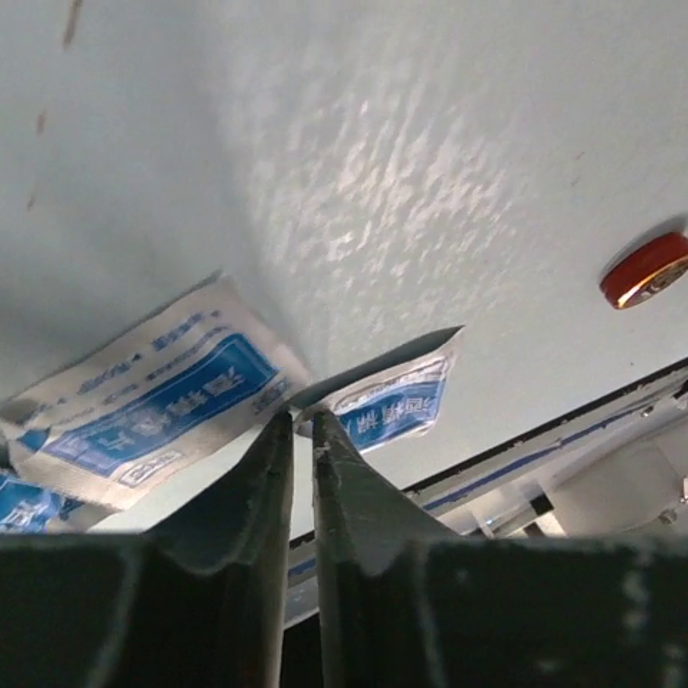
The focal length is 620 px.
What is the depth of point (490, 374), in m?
0.205
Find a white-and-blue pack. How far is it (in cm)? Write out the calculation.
Pixel: (195, 376)
Opposite edges: (27, 478), (271, 331)
Apparent size = √((271 - 27)² + (478 - 331)²) = 285 px
Physical size ≈ 5.0 cm
Distance = focal length × physical size / apparent size = 620 × 5.0 / 285 = 10.9 cm
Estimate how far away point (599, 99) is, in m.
0.094
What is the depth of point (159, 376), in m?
0.101
